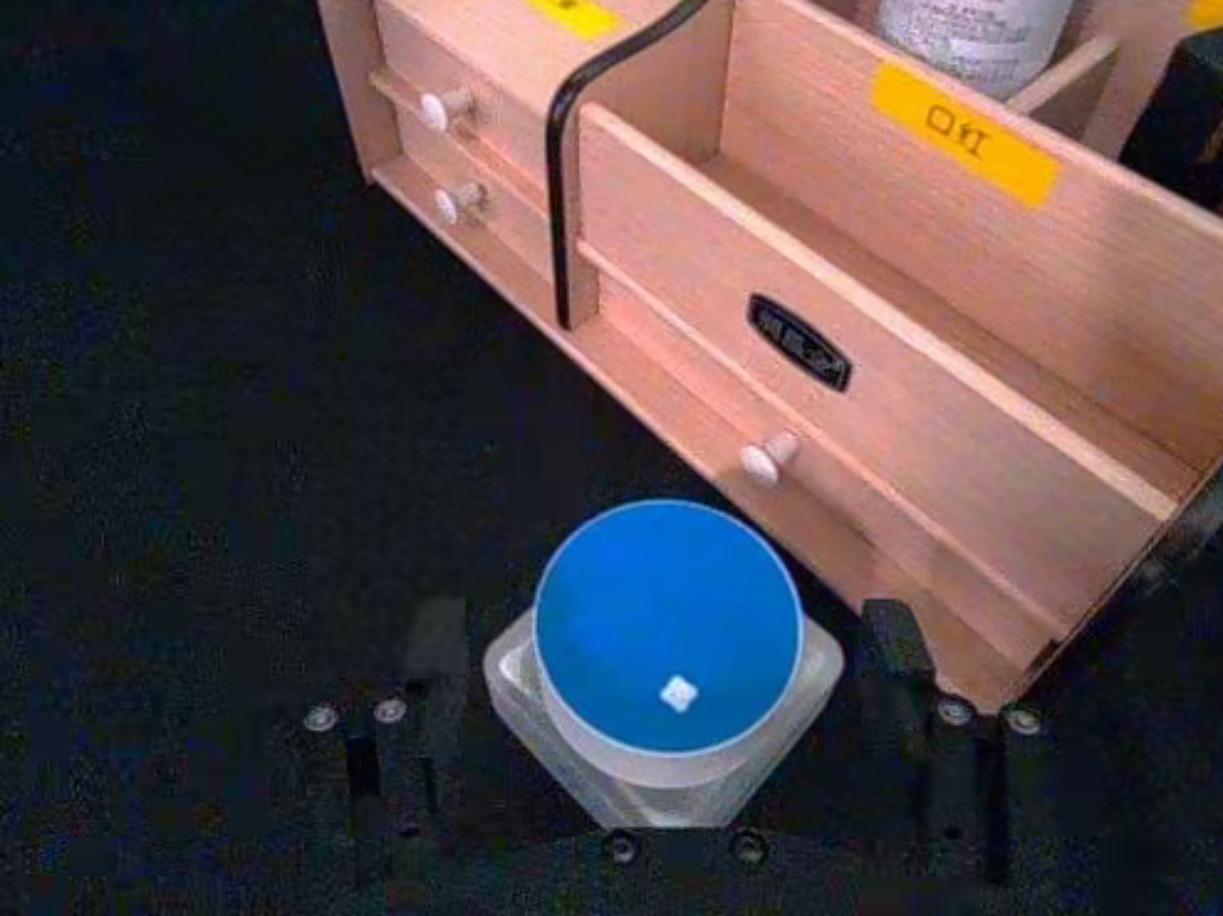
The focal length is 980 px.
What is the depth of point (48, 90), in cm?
39.7
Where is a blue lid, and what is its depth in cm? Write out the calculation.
Location: (669, 625)
Opposite edges: (535, 627), (800, 627)
Size in the image = 800 − 535 = 265 px
Actual size ≈ 5.2 cm
Distance from the camera = focal length × actual size / size in the image = 980 × 5.2 / 265 = 19.2 cm
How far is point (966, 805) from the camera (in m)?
0.122
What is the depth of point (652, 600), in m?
0.196
